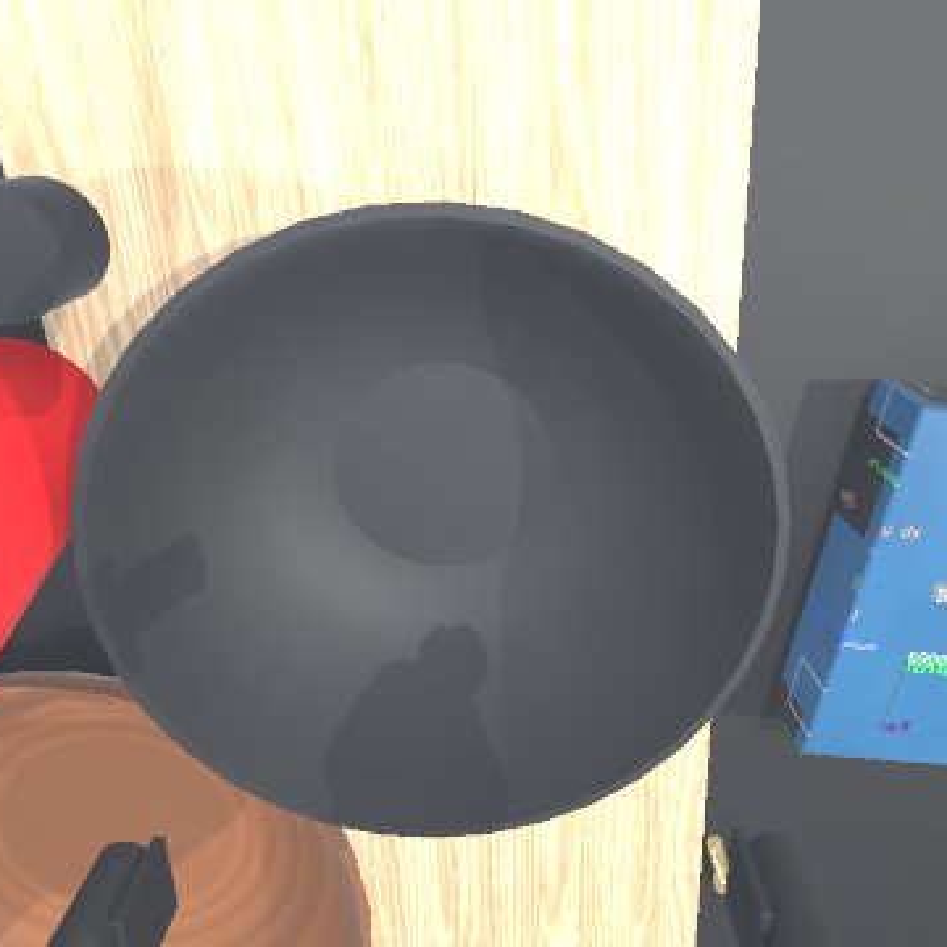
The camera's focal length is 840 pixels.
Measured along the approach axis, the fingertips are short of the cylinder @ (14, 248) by 0.11 metres.
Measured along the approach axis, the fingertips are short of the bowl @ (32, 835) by 0.14 metres.
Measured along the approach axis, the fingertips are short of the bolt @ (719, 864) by 0.15 metres.
